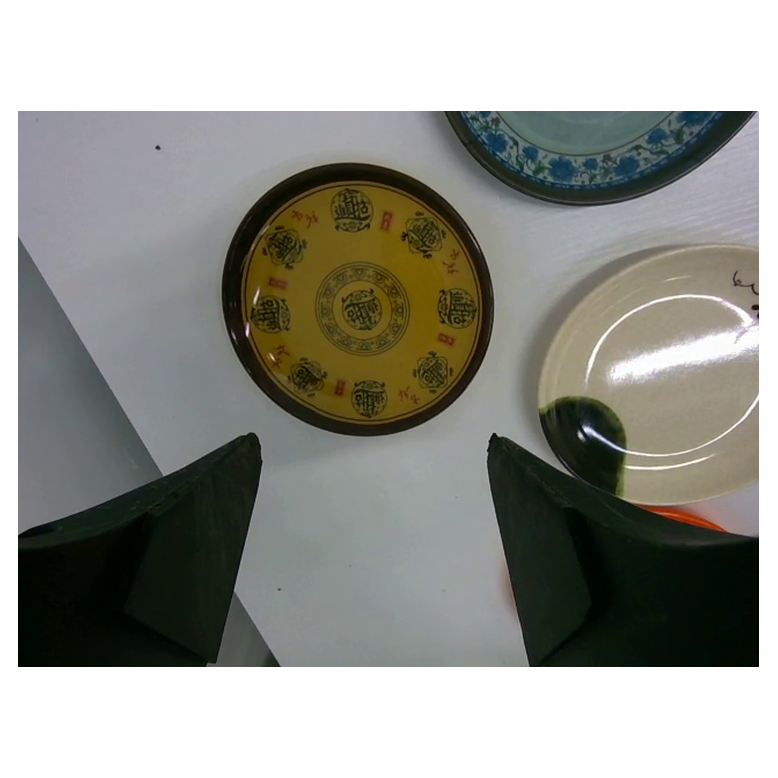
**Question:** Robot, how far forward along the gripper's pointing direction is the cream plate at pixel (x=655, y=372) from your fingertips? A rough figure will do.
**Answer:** 9 centimetres along the approach axis.

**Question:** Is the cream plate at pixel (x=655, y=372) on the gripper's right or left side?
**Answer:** From what I can see, right.

